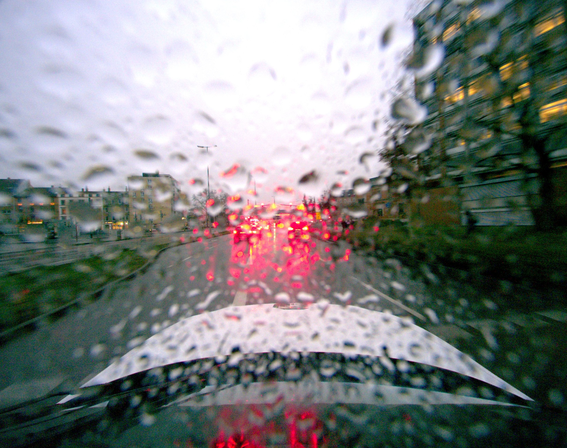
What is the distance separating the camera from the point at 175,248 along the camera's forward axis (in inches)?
556

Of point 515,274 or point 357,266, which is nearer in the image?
point 515,274

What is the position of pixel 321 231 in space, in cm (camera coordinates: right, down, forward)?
(434, 110, 2685)

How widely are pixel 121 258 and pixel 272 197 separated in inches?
1658

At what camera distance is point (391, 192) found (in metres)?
8.92

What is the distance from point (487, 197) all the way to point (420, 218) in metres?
7.21

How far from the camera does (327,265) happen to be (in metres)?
26.2

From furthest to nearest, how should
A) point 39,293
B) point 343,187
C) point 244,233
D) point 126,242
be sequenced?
point 126,242 > point 343,187 > point 244,233 > point 39,293

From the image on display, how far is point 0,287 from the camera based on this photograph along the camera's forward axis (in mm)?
5434

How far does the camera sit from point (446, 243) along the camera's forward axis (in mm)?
6855

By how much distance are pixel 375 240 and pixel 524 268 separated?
6475 mm

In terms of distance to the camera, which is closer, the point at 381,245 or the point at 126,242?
the point at 381,245

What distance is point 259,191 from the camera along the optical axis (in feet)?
167

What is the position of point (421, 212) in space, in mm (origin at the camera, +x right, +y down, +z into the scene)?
(17739, -1328, 27983)

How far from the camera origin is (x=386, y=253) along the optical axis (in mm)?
9462

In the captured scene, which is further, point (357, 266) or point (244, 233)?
point (244, 233)

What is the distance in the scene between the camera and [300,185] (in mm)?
26716

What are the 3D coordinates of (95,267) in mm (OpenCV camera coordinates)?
(-7110, 1648, 7835)

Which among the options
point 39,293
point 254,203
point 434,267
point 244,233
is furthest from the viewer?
point 254,203

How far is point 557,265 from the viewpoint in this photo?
431cm

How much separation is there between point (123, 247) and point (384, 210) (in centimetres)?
2233

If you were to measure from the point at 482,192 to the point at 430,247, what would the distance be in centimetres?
2194

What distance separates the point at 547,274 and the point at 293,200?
23654 mm
